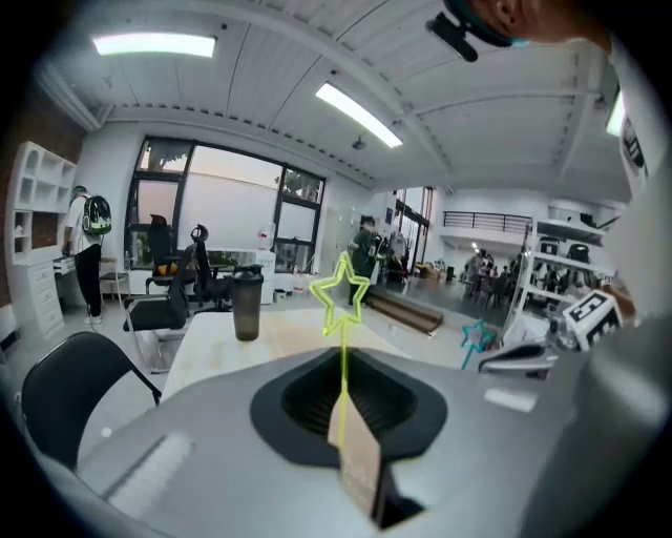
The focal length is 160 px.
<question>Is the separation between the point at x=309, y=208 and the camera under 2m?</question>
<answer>No.</answer>
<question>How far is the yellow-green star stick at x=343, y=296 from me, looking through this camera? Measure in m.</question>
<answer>3.21</answer>
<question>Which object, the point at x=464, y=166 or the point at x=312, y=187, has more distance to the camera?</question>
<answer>point at x=312, y=187</answer>
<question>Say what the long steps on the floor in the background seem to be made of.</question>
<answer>Probably wood</answer>
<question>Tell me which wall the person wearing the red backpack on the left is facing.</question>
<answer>The backpack on the person at the left is black and green, not red.</answer>
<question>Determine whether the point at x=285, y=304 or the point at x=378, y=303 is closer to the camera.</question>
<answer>point at x=285, y=304</answer>
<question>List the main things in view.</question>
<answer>Star-topped stick, dark tumbler, table, chairs, shelves, windows, ceiling lights, people</answer>
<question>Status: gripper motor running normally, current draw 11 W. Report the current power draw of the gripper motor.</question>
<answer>11 W</answer>
